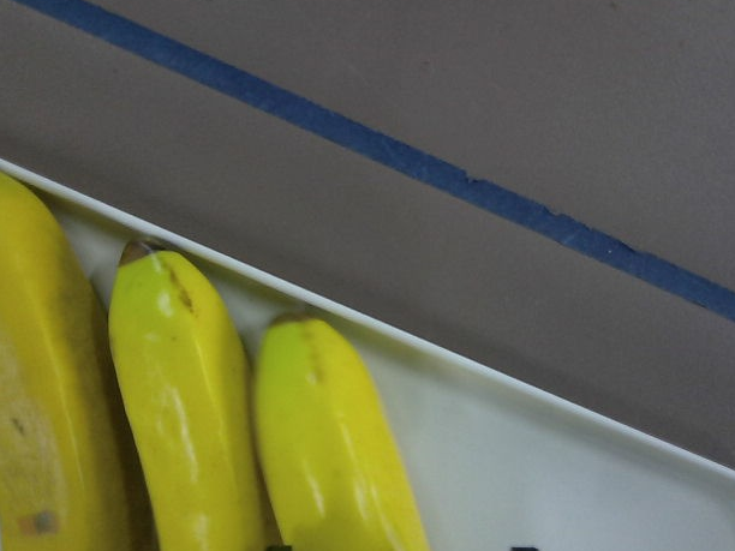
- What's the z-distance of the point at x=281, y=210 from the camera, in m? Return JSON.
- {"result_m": 0.190}
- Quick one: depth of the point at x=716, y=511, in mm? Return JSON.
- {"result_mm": 200}
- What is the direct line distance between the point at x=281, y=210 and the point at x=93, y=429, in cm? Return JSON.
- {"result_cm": 8.8}
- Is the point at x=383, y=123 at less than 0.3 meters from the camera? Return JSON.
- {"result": true}
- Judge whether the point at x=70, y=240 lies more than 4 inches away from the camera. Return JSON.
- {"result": true}
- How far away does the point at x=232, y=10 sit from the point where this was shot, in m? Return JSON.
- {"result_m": 0.189}
